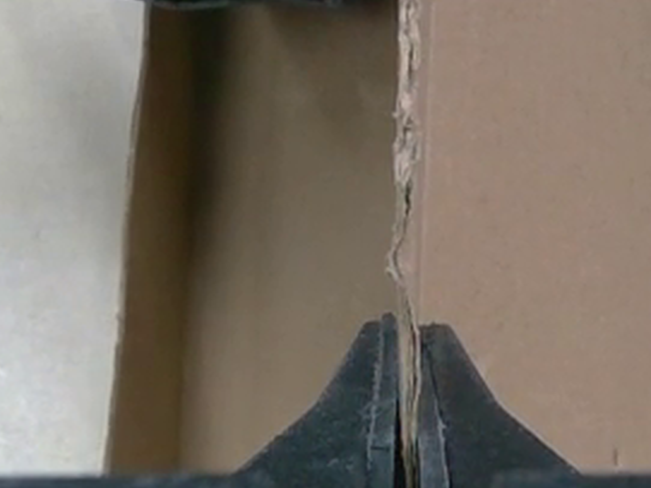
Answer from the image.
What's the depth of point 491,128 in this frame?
Close to 16.8 centimetres.
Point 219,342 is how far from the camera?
It's roughly 36.0 centimetres from the lens.
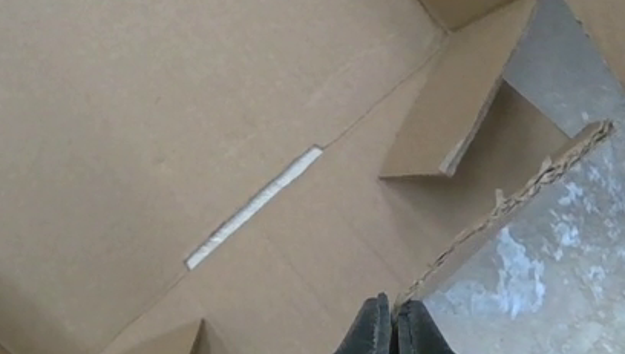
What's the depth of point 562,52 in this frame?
Close to 22.6 centimetres.
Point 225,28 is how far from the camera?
It's roughly 23.2 centimetres from the lens.
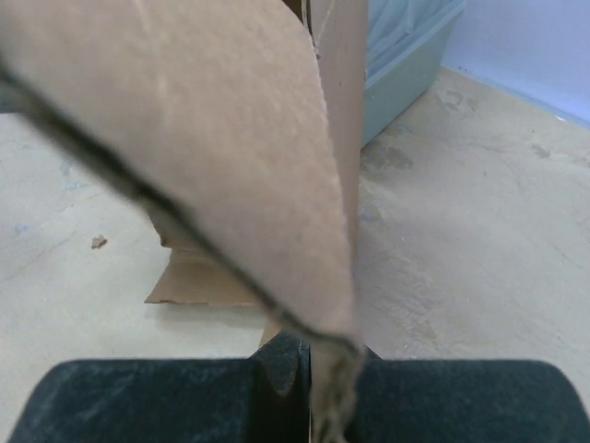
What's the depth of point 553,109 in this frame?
Close to 47.8 centimetres.
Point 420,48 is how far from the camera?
It's roughly 40.6 centimetres from the lens.
